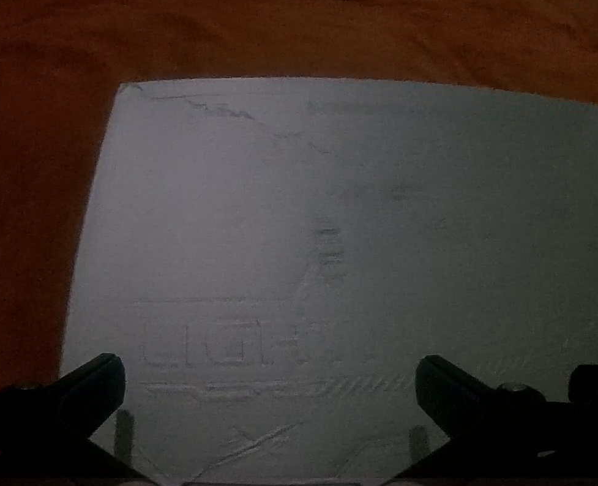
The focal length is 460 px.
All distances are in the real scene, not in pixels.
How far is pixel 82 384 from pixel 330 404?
91 millimetres

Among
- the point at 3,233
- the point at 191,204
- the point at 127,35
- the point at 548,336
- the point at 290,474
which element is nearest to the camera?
the point at 290,474

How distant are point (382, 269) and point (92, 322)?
0.12 meters

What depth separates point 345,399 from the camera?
0.530 feet

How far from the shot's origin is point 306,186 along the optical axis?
0.724 ft

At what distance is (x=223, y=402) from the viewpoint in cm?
15.8

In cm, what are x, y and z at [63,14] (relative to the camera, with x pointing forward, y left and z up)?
(60.9, 38.0, 37.6)

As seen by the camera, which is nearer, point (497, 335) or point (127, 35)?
point (497, 335)

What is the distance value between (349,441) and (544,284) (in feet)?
0.39

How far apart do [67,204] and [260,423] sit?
321 mm

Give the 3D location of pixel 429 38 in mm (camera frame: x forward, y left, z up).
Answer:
(597, -190, 296)

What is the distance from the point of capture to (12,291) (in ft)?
1.04

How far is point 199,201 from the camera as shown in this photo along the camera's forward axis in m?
0.21

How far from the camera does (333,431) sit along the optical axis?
0.15 m

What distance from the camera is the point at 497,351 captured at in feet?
0.57

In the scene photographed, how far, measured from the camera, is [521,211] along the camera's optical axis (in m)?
0.22

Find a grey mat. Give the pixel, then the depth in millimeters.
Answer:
[373,255], 200 millimeters

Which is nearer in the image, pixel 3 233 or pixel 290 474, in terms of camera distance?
pixel 290 474
